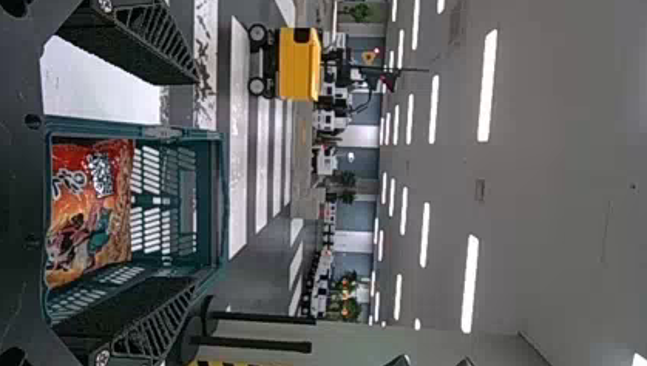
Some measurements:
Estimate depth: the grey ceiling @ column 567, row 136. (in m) 2.47 meters
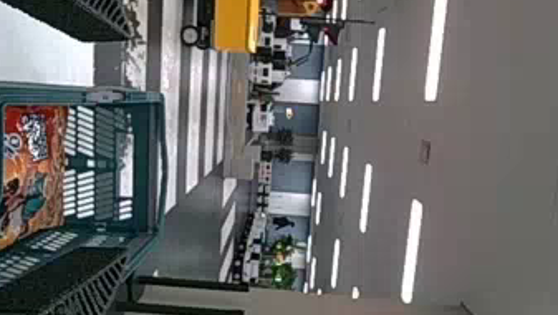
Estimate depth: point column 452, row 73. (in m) 3.58 meters
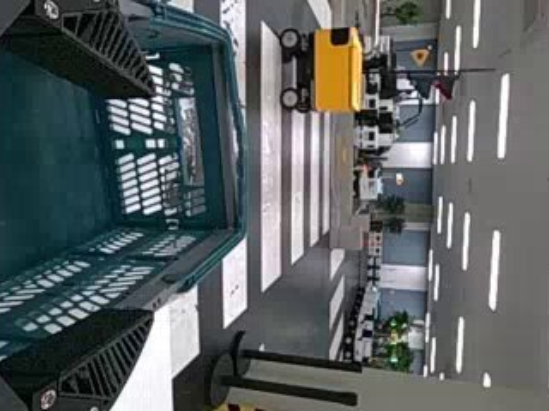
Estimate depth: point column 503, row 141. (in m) 5.41 meters
